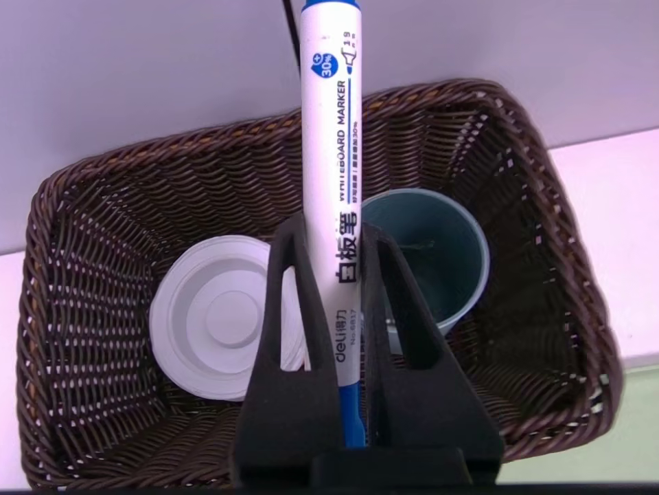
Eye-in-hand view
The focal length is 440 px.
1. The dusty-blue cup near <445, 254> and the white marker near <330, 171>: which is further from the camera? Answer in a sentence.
The dusty-blue cup, it's more distant.
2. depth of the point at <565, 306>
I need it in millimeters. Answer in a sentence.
It's about 220 millimeters away.
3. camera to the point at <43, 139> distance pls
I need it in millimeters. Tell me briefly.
Around 252 millimeters.
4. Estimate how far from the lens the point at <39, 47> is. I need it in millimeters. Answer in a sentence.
It's roughly 195 millimeters from the lens.
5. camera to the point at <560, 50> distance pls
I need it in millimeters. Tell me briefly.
Roughly 256 millimeters.
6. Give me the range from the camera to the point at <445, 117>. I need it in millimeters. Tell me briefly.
Close to 269 millimeters.
